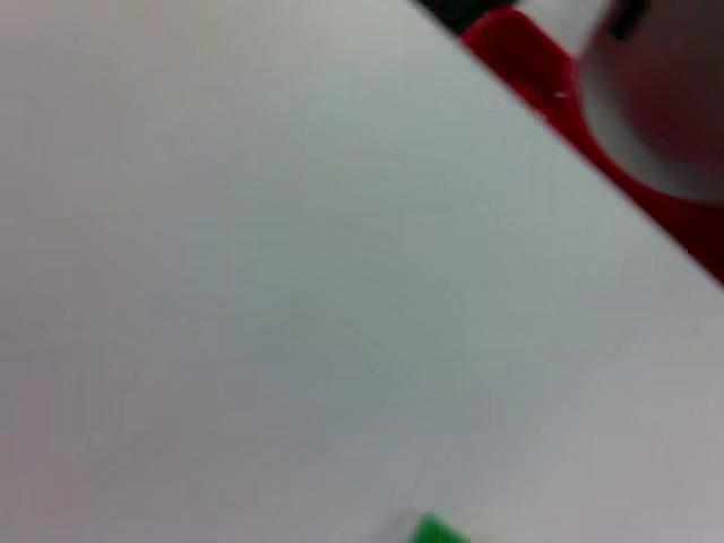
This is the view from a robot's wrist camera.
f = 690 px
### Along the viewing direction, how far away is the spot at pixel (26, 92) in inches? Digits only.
8.6

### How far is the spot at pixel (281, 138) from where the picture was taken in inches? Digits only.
8.4

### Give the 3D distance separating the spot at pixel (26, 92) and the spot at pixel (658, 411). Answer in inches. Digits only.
8.4

